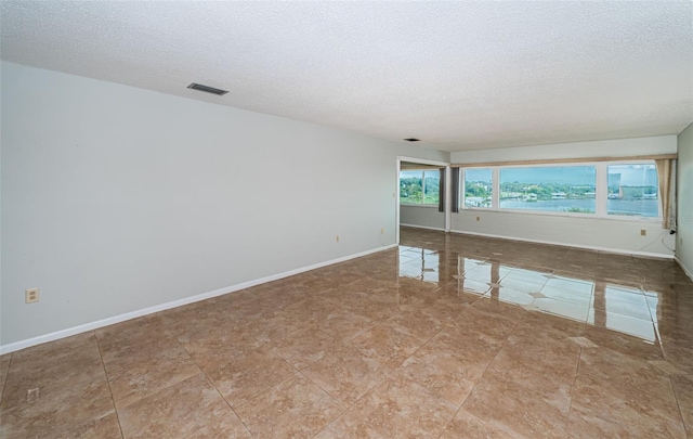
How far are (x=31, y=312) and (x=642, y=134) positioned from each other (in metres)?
8.88

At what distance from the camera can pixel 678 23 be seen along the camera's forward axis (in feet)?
5.83

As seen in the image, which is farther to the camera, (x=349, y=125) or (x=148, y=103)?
(x=349, y=125)

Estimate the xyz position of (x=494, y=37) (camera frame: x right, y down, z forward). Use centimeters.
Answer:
(98, -121, 196)

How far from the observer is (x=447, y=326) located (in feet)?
9.34

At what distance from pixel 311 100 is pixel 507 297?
3303 mm

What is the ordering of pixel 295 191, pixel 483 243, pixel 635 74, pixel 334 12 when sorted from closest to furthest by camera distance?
pixel 334 12 < pixel 635 74 < pixel 295 191 < pixel 483 243

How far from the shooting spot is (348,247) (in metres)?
5.46

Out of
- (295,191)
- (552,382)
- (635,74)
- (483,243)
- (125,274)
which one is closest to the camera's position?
(552,382)

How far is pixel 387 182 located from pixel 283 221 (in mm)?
2672

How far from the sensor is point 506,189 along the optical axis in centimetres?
752

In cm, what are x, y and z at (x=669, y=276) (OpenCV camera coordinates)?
(476, 84, 435)

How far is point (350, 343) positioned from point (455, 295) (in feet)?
5.62

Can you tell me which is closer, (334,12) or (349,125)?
(334,12)

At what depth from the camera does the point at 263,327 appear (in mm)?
2857

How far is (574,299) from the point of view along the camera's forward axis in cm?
350

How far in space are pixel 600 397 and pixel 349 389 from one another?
5.26 ft

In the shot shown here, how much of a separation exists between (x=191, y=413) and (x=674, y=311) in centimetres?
465

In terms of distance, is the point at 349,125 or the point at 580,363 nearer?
the point at 580,363

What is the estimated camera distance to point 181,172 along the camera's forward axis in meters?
3.32

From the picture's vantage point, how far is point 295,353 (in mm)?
2408

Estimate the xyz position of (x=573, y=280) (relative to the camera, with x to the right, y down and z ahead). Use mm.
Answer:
(3242, 866, 4223)

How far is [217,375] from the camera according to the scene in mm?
2133
